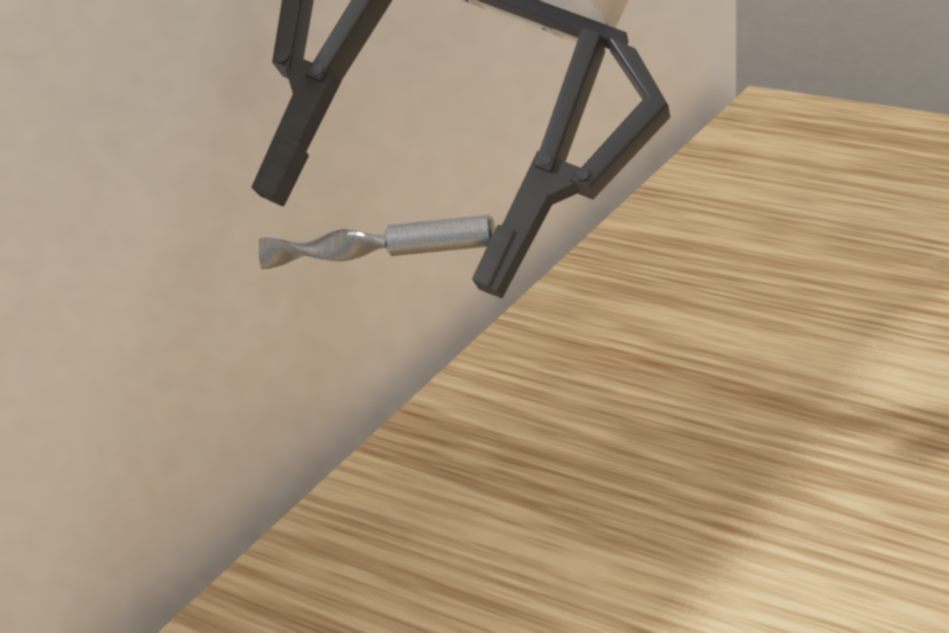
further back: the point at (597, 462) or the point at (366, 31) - The point at (597, 462)
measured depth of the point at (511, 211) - 571 millimeters
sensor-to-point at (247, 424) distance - 695 millimeters
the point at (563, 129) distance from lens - 571 millimeters
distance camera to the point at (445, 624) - 636 millimeters
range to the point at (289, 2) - 605 millimeters
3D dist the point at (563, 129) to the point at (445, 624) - 206 millimeters
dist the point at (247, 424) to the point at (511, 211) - 188 millimeters
